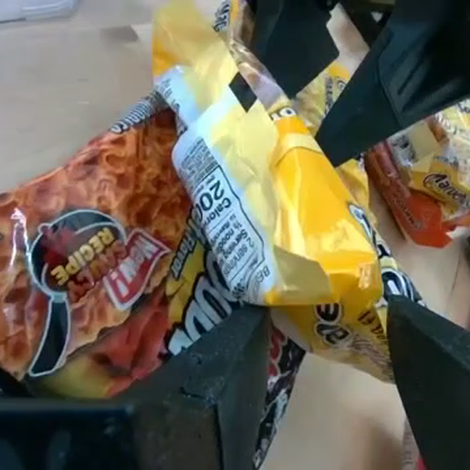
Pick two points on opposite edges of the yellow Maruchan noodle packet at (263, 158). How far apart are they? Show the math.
Physical size ≈ 3.5 cm
Edge pixels: (190, 194), (310, 136)
Apparent size = √((310 − 190)² + (194 − 136)²) = 133 px
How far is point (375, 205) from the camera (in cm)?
32.3
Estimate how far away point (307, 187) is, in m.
0.10
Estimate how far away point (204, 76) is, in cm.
12.2
